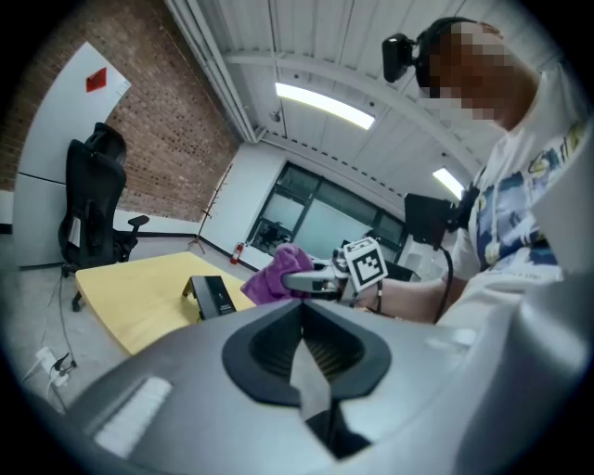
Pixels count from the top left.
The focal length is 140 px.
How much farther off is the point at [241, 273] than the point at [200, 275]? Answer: Roughly 5.9 ft.
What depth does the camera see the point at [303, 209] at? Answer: Roughly 9.9 ft.
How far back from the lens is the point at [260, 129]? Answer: Roughly 8.3 ft.
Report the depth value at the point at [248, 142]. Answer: Roughly 9.0 ft.
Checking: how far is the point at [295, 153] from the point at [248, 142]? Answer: Roughly 3.8 ft.
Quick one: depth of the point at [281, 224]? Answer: Roughly 9.9 ft.
